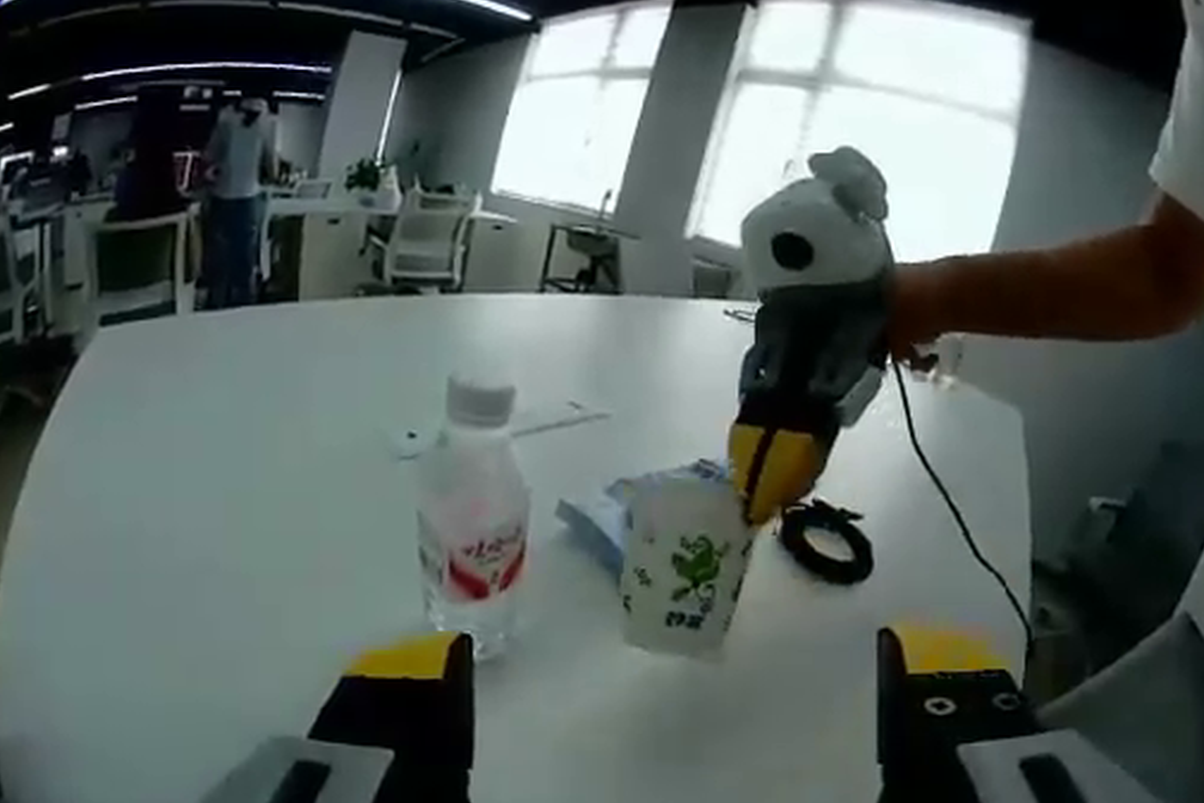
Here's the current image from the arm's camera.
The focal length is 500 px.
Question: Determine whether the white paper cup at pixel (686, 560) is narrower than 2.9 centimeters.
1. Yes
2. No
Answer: 2. No

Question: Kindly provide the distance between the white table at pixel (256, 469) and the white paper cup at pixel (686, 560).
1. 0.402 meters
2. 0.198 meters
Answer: 1. 0.402 meters

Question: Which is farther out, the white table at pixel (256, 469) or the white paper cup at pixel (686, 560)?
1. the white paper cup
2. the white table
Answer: 2. the white table

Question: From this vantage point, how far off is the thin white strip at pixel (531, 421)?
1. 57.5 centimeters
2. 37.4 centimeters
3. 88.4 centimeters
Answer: 1. 57.5 centimeters

